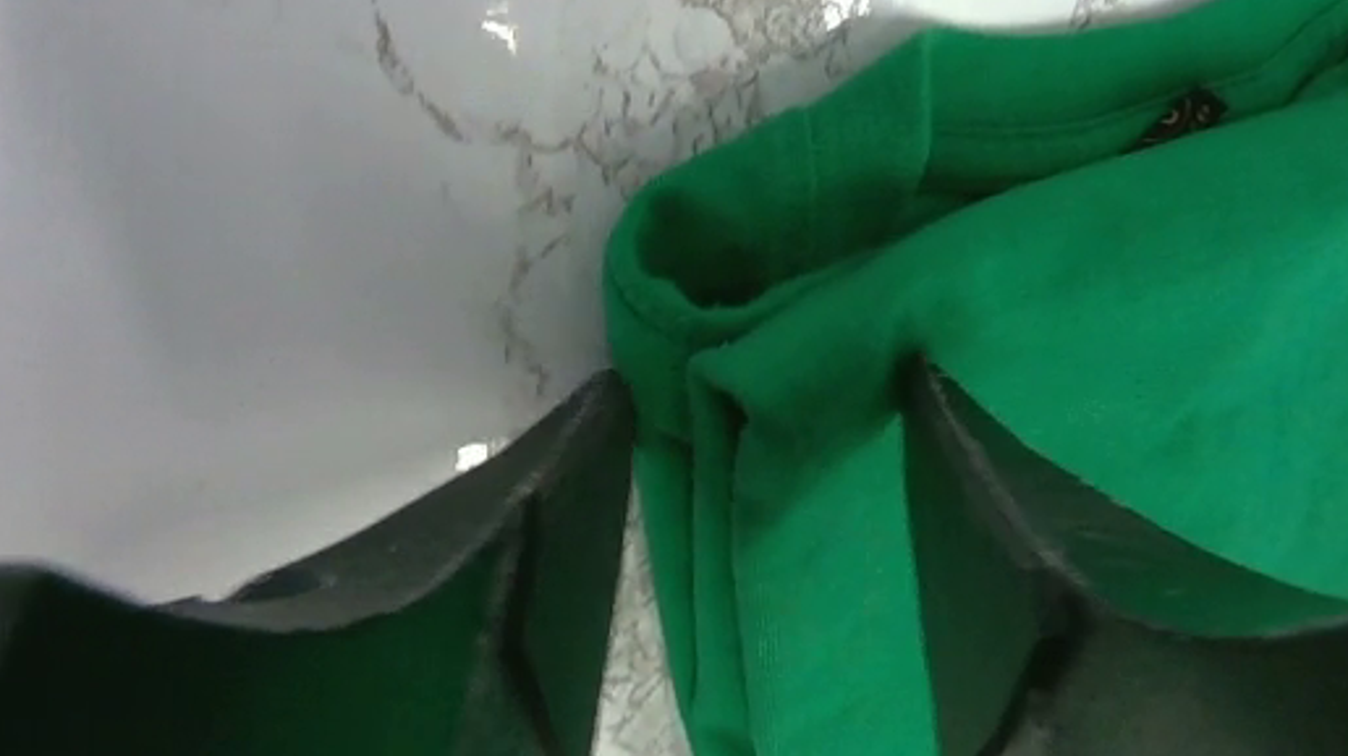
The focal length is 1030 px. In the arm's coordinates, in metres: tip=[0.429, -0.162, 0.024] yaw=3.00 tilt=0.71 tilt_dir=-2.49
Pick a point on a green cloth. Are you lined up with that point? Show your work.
Green cloth: pixel (1239, 317)
Where the gripper would land, going straight down: (762, 391)
Error right in the image ≈ 0.083 m
Error up in the image ≈ -0.001 m
Image right, in the arm's axes = (cos(yaw), sin(yaw)) = (cos(3.00), sin(3.00)) = (-0.990, 0.141)
Image up, in the arm's axes = (-sin(yaw), cos(yaw)) = (-0.141, -0.990)
Move = error right · image right + error up · image up = 0.083 · (-0.990, 0.141) + (-0.001) · (-0.141, -0.990) = (-0.082, 0.013) m
New position = tip + move = (0.429, -0.162) + (-0.082, 0.013) = (0.347, -0.149) m
Distance to move = √((-0.082)² + 0.013²) = 0.083 m
Lined up (within 0.02 m)? 0.083 ≥ 0.02, so no
